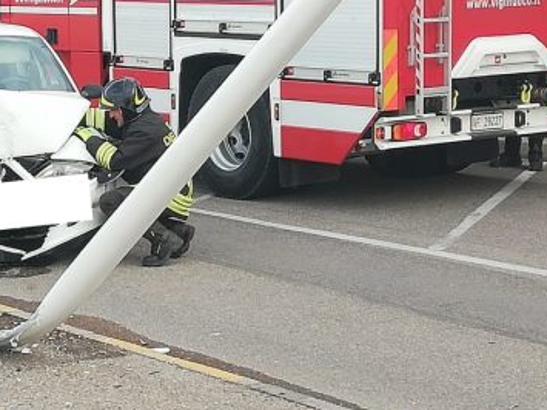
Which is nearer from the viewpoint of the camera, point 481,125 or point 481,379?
point 481,379

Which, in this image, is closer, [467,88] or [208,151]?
[208,151]

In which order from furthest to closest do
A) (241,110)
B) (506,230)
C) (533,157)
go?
(533,157), (506,230), (241,110)

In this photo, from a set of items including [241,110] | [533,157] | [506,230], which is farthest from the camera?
[533,157]

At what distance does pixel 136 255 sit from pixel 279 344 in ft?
8.76

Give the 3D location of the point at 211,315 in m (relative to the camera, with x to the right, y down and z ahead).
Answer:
(-0.36, 0.64, 8.56)

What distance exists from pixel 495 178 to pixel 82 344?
7290 mm

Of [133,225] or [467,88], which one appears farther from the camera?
[467,88]

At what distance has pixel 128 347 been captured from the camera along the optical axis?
7.30 m

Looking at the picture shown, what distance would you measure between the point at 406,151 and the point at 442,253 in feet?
10.5

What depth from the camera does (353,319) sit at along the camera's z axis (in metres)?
8.41

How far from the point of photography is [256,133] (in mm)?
12433

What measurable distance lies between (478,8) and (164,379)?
600cm

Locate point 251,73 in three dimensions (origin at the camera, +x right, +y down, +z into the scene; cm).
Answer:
(-9, -54, 610)

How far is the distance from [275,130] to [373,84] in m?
1.20

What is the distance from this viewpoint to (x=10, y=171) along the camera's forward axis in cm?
939

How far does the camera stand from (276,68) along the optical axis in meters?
6.09

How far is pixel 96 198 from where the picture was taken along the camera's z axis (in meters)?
9.66

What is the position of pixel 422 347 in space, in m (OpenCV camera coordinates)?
(0.78, 0.75, 7.81)

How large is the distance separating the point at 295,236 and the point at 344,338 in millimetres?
3148

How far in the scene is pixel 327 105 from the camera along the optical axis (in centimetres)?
1177

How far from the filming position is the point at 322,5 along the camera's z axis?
597 cm

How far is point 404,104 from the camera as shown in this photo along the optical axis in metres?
11.5
